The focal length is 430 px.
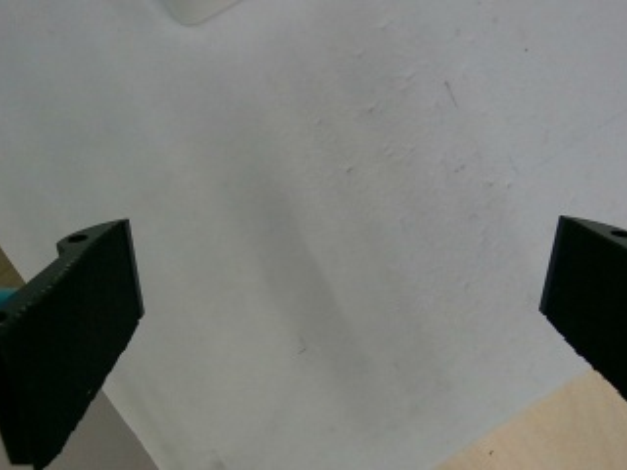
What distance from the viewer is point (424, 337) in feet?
0.774

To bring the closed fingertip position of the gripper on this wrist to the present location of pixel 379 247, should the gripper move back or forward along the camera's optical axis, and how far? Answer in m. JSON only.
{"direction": "forward", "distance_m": 0.115}

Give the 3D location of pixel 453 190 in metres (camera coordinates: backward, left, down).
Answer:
(-0.231, -0.075, -0.024)

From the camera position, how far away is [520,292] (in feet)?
0.793

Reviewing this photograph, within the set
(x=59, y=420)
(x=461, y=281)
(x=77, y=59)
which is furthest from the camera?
(x=461, y=281)

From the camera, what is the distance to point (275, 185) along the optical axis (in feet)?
0.713

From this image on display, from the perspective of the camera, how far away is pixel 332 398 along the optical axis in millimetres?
231

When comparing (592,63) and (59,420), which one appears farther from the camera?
(592,63)

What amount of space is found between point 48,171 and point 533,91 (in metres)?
0.254

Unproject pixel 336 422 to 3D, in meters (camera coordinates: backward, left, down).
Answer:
(-0.233, -0.012, 0.102)

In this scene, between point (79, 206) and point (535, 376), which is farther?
point (535, 376)

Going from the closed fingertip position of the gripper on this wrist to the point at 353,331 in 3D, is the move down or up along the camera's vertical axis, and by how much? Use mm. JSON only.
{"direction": "down", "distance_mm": 46}

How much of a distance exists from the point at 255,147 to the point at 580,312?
0.161 meters

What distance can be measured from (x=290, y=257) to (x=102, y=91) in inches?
4.85

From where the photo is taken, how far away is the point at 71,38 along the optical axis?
0.198 meters

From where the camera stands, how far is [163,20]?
0.666 feet

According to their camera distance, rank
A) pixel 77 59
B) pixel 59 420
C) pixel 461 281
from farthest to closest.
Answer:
1. pixel 461 281
2. pixel 77 59
3. pixel 59 420

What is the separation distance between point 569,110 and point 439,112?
74 mm

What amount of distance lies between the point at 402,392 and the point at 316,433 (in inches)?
2.06

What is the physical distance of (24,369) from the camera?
0.195 ft

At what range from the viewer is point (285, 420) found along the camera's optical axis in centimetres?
22.8

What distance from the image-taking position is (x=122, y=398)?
0.215m

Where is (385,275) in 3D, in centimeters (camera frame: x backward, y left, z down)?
(-22.9, -3.8, 2.2)

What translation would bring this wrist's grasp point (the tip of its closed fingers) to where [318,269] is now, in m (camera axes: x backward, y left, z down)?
(-0.111, 0.002, 0.012)

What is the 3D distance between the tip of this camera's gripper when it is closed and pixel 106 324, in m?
0.056

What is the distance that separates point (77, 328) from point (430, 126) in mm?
199

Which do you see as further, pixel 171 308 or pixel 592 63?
pixel 592 63
